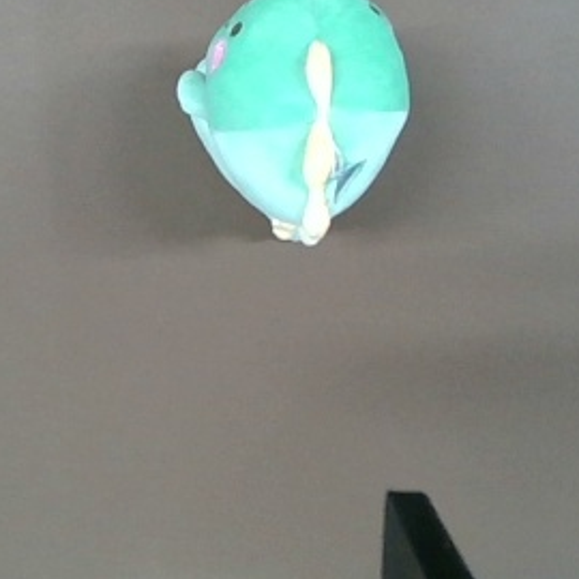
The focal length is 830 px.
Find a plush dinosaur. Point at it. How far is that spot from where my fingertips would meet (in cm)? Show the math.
Where the fingertips would meet: pixel (148, 511), depth: about 16.4 cm
Plush dinosaur: pixel (294, 97), depth: about 39.1 cm
Ahead = object depth - fingertip depth = 39.1 - 16.4 = 22.7 cm
Right of the fingertips: about 5.4 cm
Down from the fingertips: about -11.2 cm
Total distance = sqrt(ahead^2 + right^2 + down^2) = sqrt(22.7^2 + 5.4^2 + (-11.2)^2) = 25.9 cm
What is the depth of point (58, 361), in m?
0.59
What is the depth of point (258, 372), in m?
0.59
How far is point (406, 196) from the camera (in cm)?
57.2
